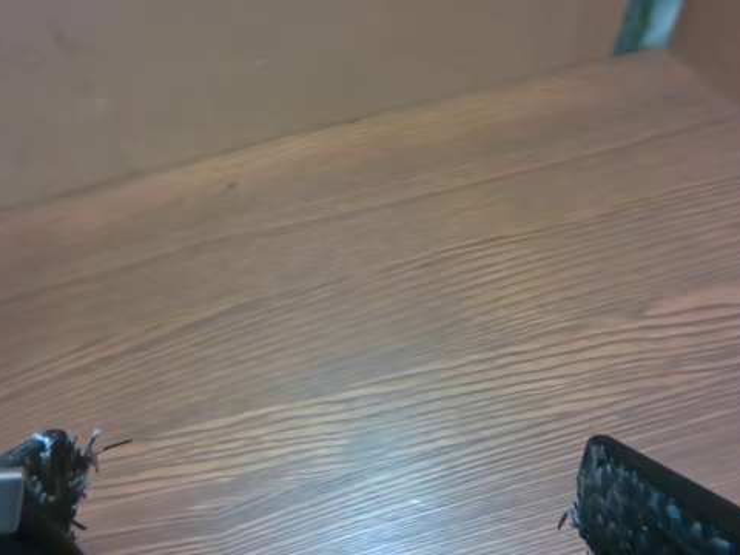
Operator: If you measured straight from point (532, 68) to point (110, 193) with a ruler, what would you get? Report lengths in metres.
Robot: about 0.589 metres
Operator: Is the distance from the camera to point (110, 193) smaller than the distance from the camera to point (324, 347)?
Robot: no
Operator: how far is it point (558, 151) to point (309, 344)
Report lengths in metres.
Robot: about 0.371 metres
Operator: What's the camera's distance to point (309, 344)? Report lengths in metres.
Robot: about 0.470 metres
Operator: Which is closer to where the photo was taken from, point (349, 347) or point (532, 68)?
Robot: point (349, 347)
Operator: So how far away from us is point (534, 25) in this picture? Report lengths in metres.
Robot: about 0.643 metres
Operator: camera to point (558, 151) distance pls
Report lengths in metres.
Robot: about 0.598 metres
